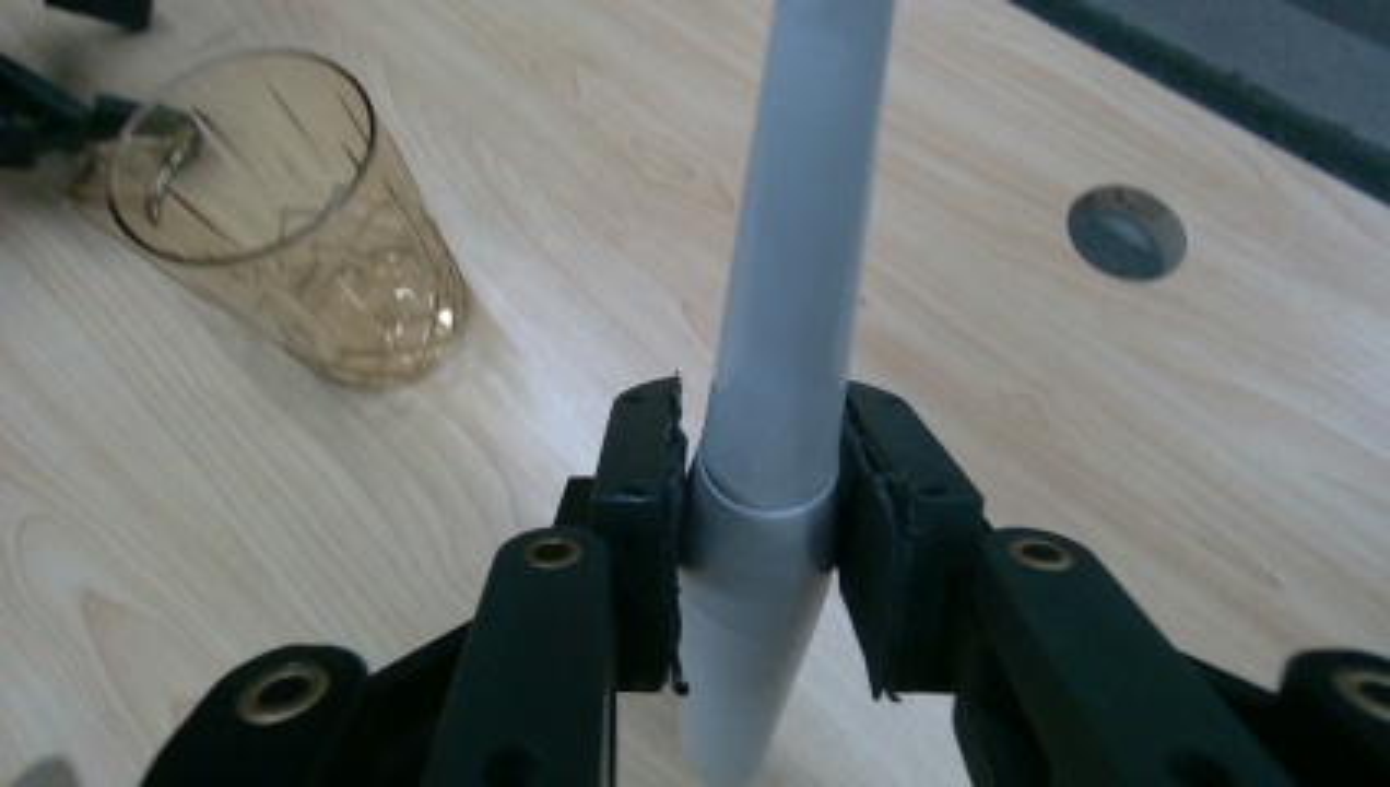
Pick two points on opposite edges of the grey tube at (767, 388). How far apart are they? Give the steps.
True size ≈ 1.6 cm
Edges: (711, 381), (844, 398)
Size in the image = √((844 − 711)² + (398 − 381)²) = 134 px
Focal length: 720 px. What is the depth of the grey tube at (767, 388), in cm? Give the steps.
Depth = focal length × true size ÷ size in the image = 720 × 1.6 ÷ 134 = 8.6 cm
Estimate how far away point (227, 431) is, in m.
0.28
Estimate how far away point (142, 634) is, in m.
0.25
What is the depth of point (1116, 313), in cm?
29.1
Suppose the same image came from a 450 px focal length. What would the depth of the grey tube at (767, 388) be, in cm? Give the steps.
Depth = focal length × true size ÷ size in the image = 450 × 1.6 ÷ 134 = 5.4 cm
